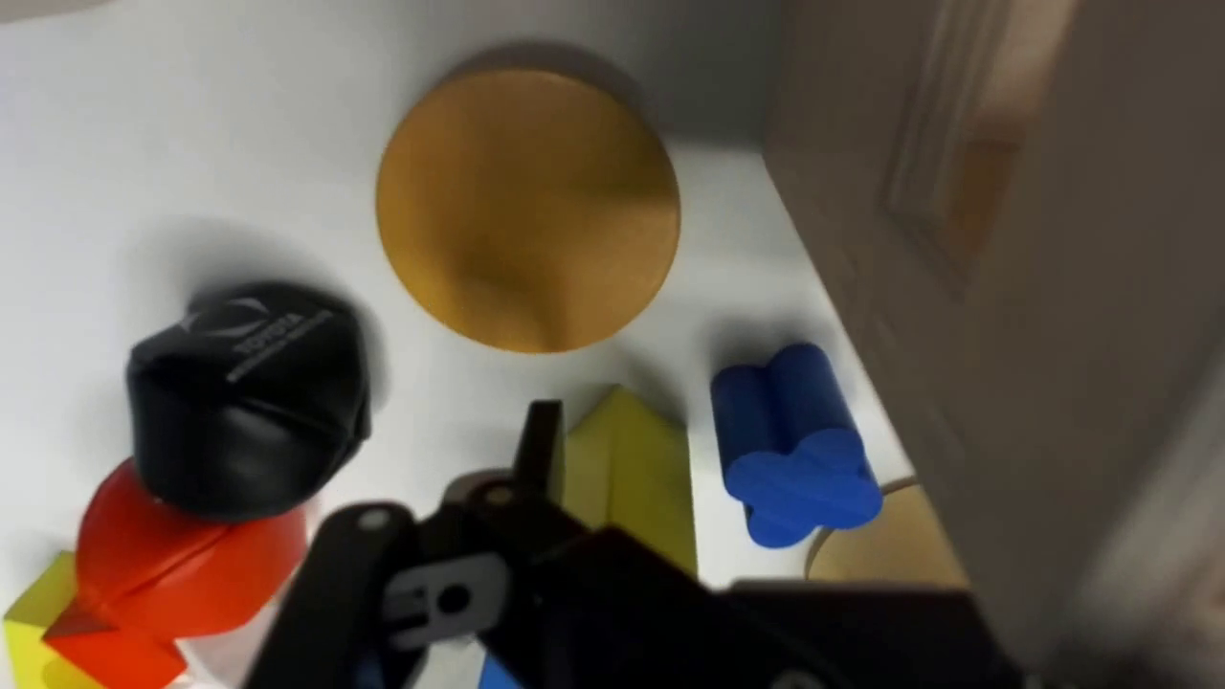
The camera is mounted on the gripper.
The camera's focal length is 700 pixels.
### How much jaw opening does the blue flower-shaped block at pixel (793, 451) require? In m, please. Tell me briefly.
The blue flower-shaped block at pixel (793, 451): about 0.035 m.

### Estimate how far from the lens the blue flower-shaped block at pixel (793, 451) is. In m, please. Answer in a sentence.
I'd estimate 0.173 m.

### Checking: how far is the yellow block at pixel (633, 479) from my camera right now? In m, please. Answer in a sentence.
That's 0.179 m.

